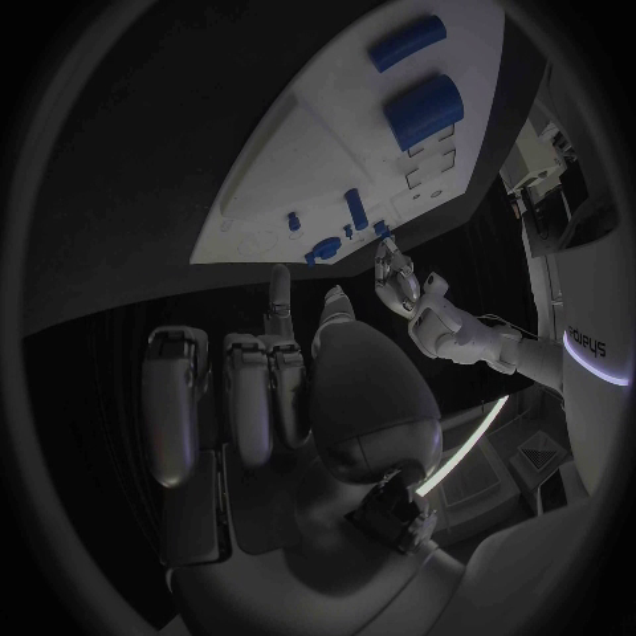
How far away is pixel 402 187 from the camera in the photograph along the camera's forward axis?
22.2 cm

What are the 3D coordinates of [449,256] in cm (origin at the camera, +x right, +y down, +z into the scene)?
(98.8, -35.9, 104.7)

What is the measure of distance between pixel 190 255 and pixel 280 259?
16.9cm

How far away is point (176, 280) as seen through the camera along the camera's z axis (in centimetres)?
24.0

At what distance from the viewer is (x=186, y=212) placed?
0.14m

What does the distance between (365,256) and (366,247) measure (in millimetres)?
93

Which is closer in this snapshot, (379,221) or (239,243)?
(239,243)

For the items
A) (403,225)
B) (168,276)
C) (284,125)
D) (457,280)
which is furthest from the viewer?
(457,280)

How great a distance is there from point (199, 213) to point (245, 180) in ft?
0.24

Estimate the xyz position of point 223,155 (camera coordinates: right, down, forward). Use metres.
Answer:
(-0.073, -0.104, 0.109)

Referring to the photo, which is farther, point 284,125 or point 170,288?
point 170,288

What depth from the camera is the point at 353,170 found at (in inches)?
5.97

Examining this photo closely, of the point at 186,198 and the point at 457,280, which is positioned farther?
the point at 457,280

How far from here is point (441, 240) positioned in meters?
1.03

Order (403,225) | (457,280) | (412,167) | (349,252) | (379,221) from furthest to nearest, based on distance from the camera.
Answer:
1. (457,280)
2. (349,252)
3. (403,225)
4. (379,221)
5. (412,167)

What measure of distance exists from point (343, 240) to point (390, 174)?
0.18 metres

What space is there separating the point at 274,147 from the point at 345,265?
519 mm

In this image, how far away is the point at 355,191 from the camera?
7.08 inches

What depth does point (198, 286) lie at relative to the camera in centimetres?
29.8

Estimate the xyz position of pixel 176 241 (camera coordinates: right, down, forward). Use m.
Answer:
(-0.163, -0.073, 0.168)

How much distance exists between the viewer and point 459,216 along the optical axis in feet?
1.43

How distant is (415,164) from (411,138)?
0.238ft

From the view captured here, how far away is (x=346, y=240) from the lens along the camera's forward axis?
36.7 cm
